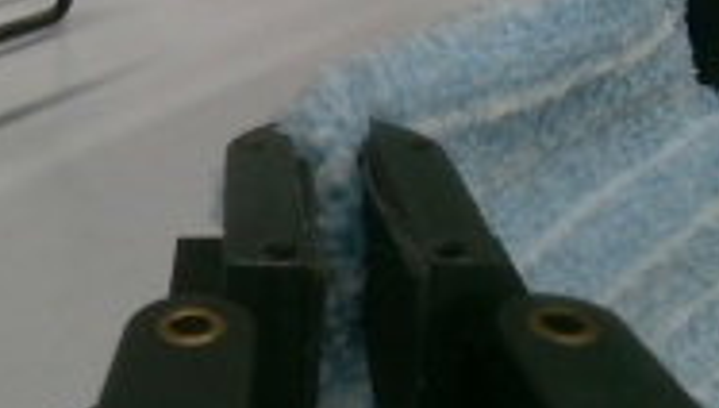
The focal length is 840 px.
**I'm trying to figure out if the spot at [670, 213] or the spot at [271, 40] is closer to the camera. Which?**
The spot at [670, 213].

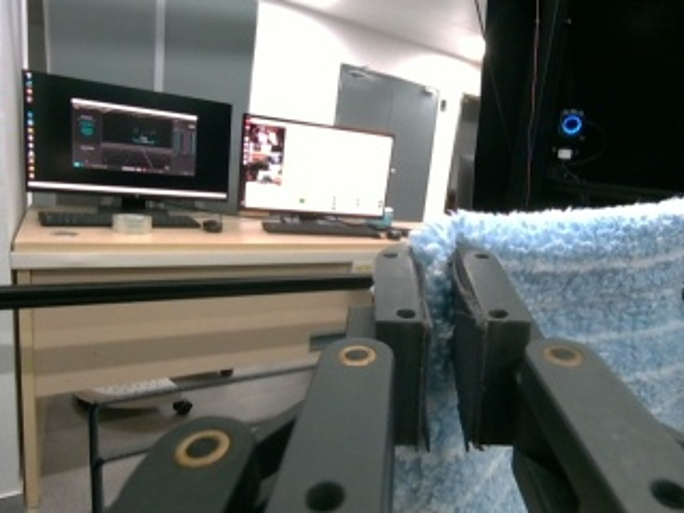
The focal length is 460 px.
**I'm trying to figure out if the spot at [178, 103] or the spot at [302, 287] is closer to the camera. Which?**
The spot at [302, 287].

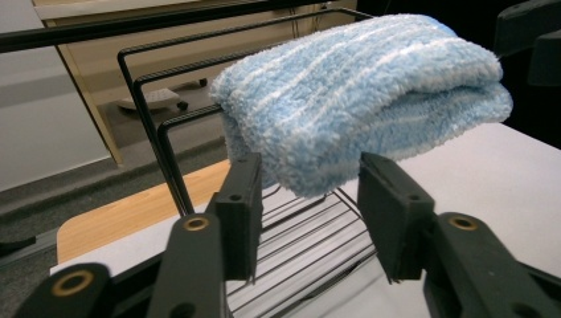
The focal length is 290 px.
**I'm trying to figure out if the spot at [111, 33] or the spot at [117, 168] is closer to the camera. Which?**
The spot at [111, 33].

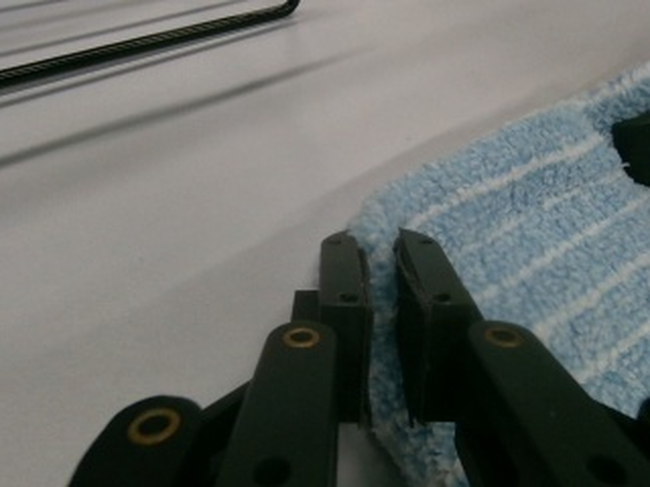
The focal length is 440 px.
**I'm trying to figure out if the spot at [1, 179] or the spot at [531, 59] is closer to the camera. Which?**
The spot at [1, 179].

